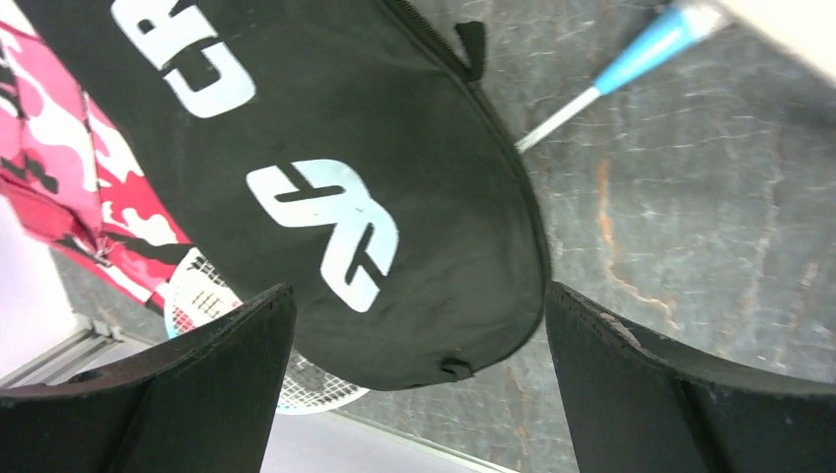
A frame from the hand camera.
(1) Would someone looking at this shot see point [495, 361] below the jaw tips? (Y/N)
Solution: Y.
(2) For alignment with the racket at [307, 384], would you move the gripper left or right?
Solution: My answer: left.
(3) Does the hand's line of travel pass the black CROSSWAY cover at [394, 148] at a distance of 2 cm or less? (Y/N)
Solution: N
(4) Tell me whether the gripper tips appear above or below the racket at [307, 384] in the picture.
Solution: In the picture, the gripper tips are above the racket at [307, 384].
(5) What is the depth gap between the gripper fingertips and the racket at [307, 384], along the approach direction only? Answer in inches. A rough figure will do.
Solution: About 3 in.
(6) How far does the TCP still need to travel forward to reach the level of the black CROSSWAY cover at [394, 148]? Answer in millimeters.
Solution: The black CROSSWAY cover at [394, 148]: 115 mm.
